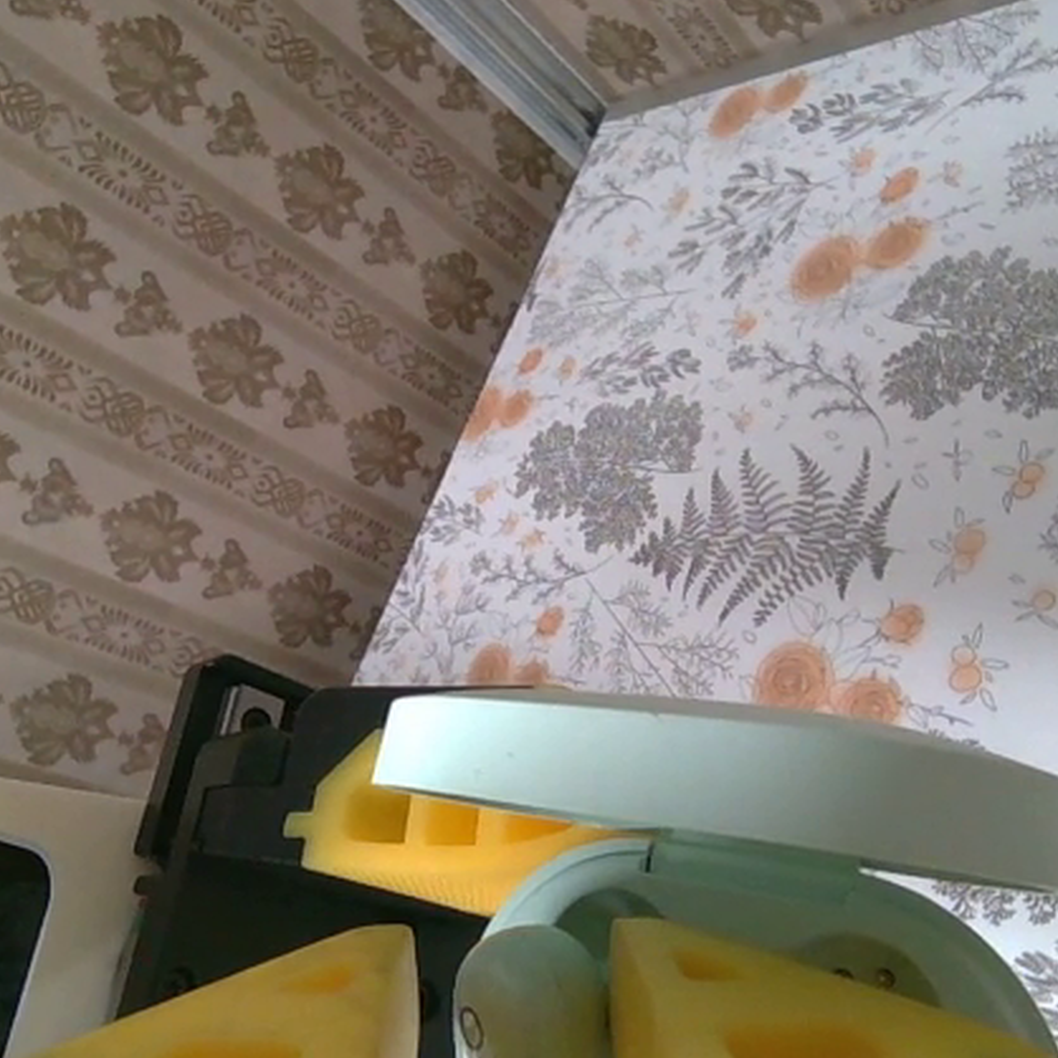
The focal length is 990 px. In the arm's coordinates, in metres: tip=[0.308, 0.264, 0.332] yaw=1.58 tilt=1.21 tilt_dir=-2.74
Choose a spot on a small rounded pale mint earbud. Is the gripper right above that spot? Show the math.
Small rounded pale mint earbud: pixel (532, 995)
Going straight down, the gripper lands at: (516, 968)
Gap right in the image ≈ 0.007 m
Gap up in the image ≈ -0.005 m
Image right, in the arm's axes = (cos(yaw), sin(yaw)) = (cos(1.58), sin(1.58)) = (-0.009, 1.000)
Image up, in the arm's axes = (-sin(yaw), cos(yaw)) = (-1.000, -0.009)
Move = gap right · image right + gap up · image up = 0.007 · (-0.009, 1.000) + (-0.005) · (-1.000, -0.009) = (0.005, 0.007) m
Goal = tip + move = (0.308, 0.264) + (0.005, 0.007) = (0.313, 0.271) m
Distance to move = √(0.005² + 0.007²) = 0.009 m
Lined up (within 0.02 m)? 0.009 < 0.02, so yes
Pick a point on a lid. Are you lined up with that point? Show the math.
Lid: pixel (882, 796)
Going straight down, the gripper lands at: (516, 968)
Gap right in the image ≈ 0.043 m
Gap up in the image ≈ 0.001 m
Image right, in the arm's axes = (cos(yaw), sin(yaw)) = (cos(1.58), sin(1.58)) = (-0.009, 1.000)
Image up, in the arm's axes = (-sin(yaw), cos(yaw)) = (-1.000, -0.009)
Move = gap right · image right + gap up · image up = 0.043 · (-0.009, 1.000) + 0.001 · (-1.000, -0.009) = (-0.001, 0.043) m
Goal = tip + move = (0.308, 0.264) + (-0.001, 0.043) = (0.307, 0.307) m
Distance to move = √((-0.001)² + 0.043²) = 0.043 m
Lined up (within 0.02 m)? 0.043 ≥ 0.02, so no
